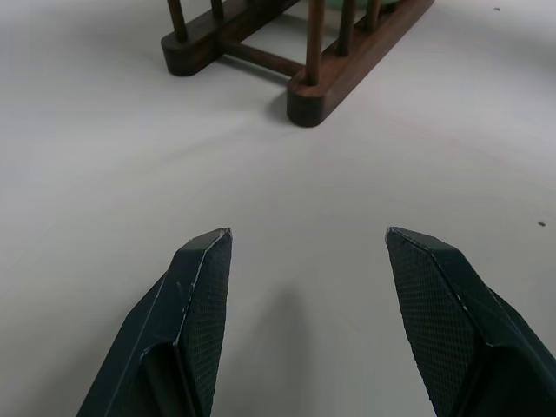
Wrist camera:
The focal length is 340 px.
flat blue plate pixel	can't see any flat blue plate
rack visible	yes
